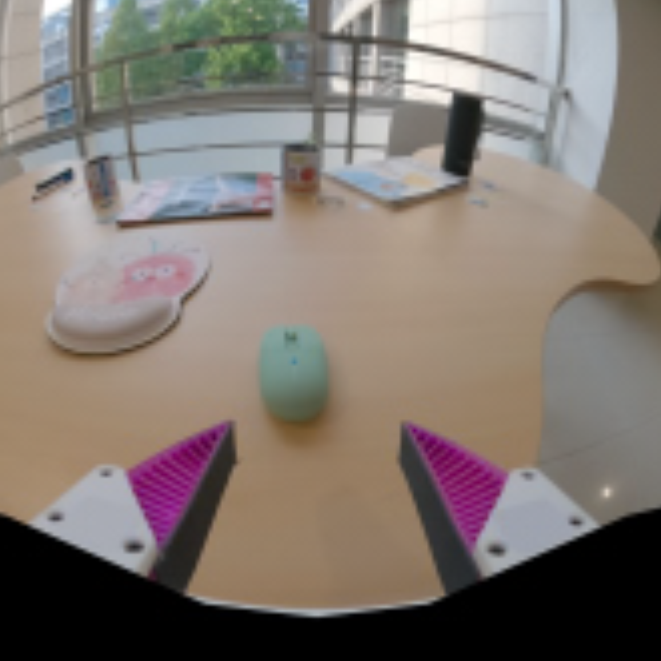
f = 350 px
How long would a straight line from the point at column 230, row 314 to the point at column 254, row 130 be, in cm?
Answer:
Approx. 177.3cm.
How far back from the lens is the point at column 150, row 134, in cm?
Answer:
Approx. 162.5cm.
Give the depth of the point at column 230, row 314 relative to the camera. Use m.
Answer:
Approx. 0.368m.
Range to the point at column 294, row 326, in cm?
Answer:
Approx. 32.4cm.
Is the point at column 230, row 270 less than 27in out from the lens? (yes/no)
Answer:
Yes.
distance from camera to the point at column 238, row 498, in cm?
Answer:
Approx. 22.9cm.
